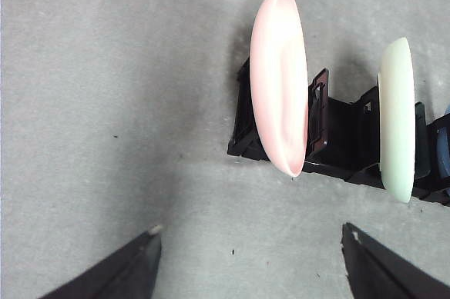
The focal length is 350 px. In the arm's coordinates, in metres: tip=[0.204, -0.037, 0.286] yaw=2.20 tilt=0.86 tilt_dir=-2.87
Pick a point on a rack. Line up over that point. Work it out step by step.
Rack: pixel (347, 144)
Going straight down, the gripper lands at: (151, 287)
Offset right in the image: about 0.243 m
Offset up in the image: about 0.189 m
Image right, in the arm's axes = (cos(yaw), sin(yaw)) = (cos(2.20), sin(2.20)) = (-0.589, 0.808)
Image up, in the arm's axes = (-sin(yaw), cos(yaw)) = (-0.808, -0.589)
Move = offset right * image right + offset up * image up = 0.243 * (-0.589, 0.808) + 0.189 * (-0.808, -0.589) = (-0.296, 0.085) m
Goal = tip + move = (0.204, -0.037) + (-0.296, 0.085) = (-0.092, 0.048) m
Length of the move = sqrt((-0.296)^2 + 0.085^2) = 0.308 m
Already lined up (within 0.02 m)? 0.308 >= 0.02, so no
